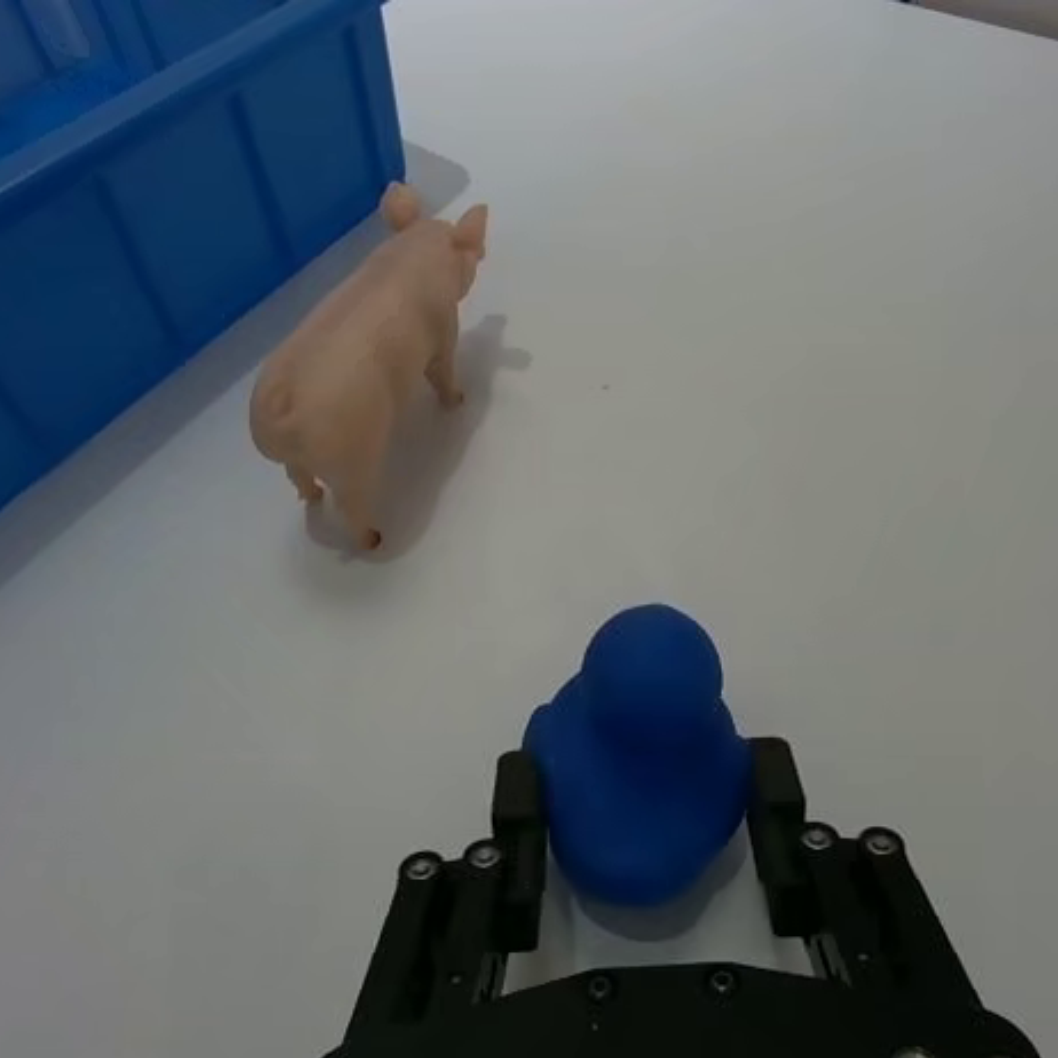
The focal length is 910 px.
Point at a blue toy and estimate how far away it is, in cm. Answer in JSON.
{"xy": [635, 745], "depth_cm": 14.9}
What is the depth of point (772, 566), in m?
0.222
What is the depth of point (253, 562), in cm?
22.0
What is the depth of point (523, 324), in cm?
27.5
